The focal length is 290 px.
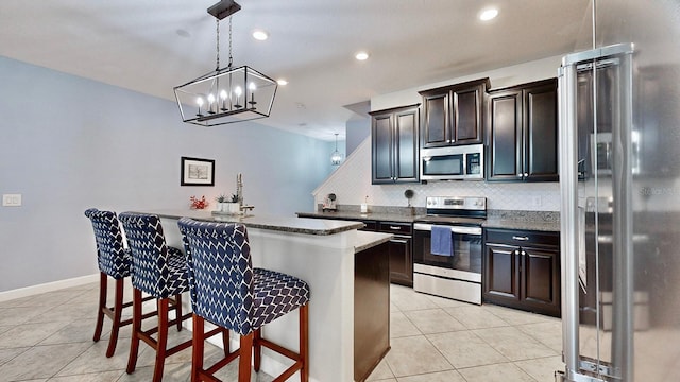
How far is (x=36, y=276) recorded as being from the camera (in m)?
3.57

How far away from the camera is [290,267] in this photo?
1.90 metres

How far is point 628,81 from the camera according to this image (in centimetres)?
67

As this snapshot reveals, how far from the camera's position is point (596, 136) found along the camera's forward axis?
86 centimetres

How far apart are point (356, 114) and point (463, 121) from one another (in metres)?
2.65

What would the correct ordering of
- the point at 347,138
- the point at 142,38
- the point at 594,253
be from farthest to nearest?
the point at 347,138 > the point at 142,38 > the point at 594,253

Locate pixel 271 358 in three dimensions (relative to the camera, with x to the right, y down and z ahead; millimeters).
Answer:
(-483, 1179, 2016)

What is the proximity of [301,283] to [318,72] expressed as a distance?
2.92 metres

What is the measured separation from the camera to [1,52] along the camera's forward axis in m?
3.21

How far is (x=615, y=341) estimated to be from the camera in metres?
0.76

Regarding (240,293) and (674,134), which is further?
(240,293)

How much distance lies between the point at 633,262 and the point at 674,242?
0.20 m

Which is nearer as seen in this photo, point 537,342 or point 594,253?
point 594,253

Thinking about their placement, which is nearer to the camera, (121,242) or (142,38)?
(121,242)

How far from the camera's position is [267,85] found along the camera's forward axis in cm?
421

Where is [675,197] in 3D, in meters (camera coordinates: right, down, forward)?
(0.57, 0.01, 0.49)

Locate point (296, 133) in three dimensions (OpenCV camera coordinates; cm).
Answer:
(-114, -153, 757)

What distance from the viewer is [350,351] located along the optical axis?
1.75 meters

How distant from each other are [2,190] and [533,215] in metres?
6.26

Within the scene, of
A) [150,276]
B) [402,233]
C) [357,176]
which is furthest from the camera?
[357,176]

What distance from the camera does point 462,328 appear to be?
2.71 meters

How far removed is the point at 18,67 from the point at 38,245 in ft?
7.14

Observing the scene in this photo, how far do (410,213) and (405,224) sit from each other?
605mm
